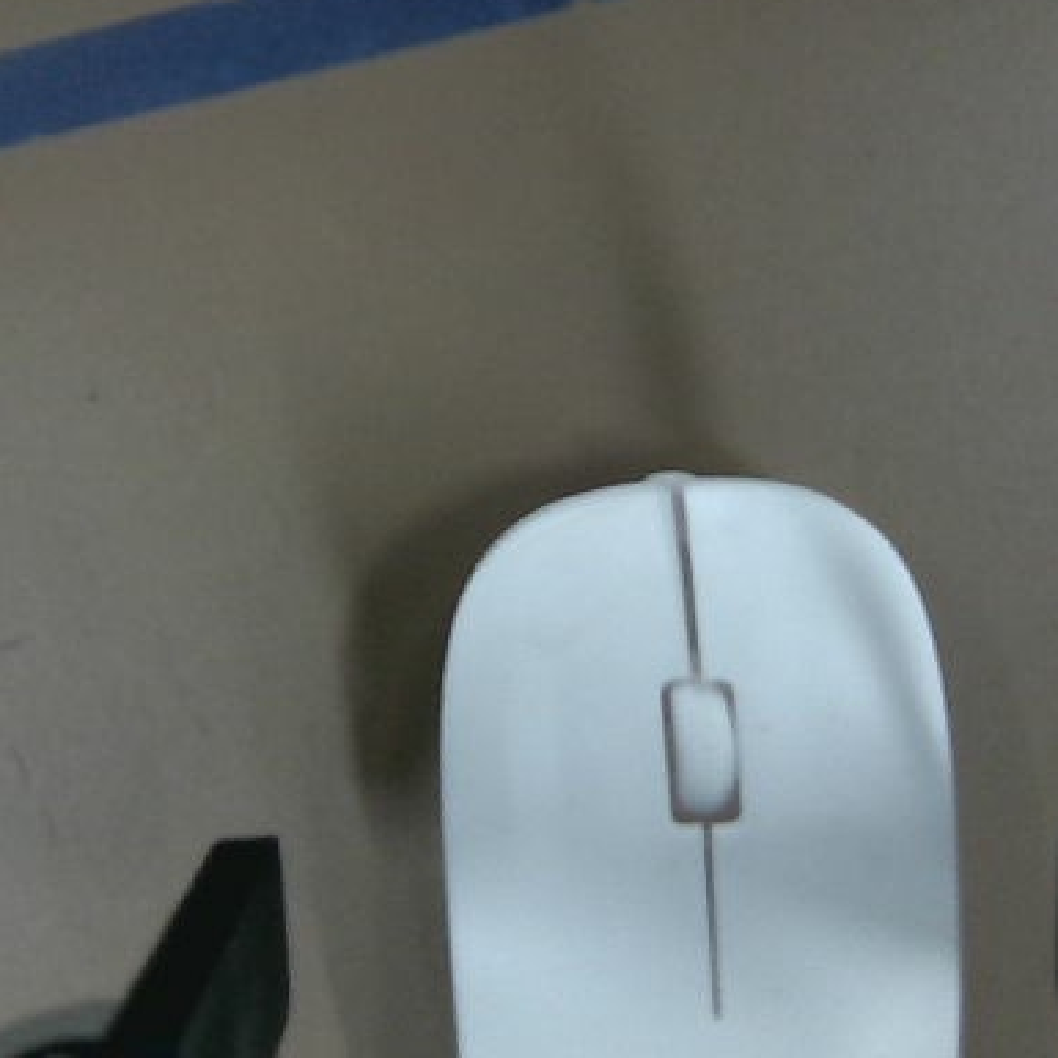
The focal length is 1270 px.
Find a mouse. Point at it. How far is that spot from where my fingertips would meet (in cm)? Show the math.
Where the fingertips would meet: at (666, 867), depth ~ 16.0 cm
Mouse: at (702, 768), depth ~ 13.8 cm
Forward = object depth - fingertip depth = 13.8 - 16.0 = -2.2 cm
Right of the fingertips ~ 0.2 cm
Down from the fingertips ~ -1.9 cm
Total distance = sqrt(forward**2 + right**2 + down**2) = sqrt((-2.2)**2 + 0.2**2 + (-1.9)**2) = 2.9 cm
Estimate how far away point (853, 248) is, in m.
0.152
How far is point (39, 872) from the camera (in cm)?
16.0
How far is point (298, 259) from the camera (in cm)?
14.8
